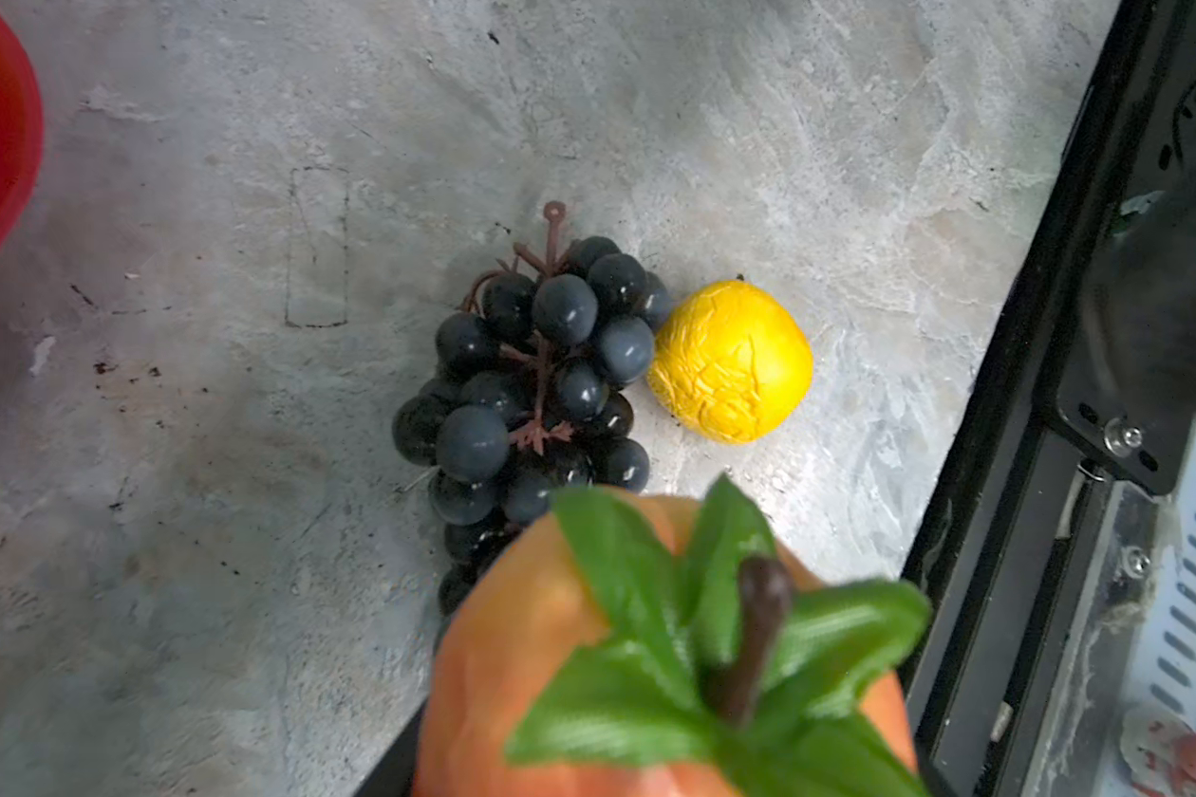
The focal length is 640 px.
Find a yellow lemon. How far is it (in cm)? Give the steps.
Location: (735, 361)
Opposite edges: (676, 309), (784, 417)
Apparent size = sqrt((784 - 676)^2 + (417 - 309)^2) = 153 px
Physical size ≈ 4.8 cm
Depth = focal length * physical size / apparent size = 640 * 4.8 / 153 = 20.1 cm
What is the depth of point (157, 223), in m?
0.21
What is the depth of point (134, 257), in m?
0.20
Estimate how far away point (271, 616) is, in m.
0.19
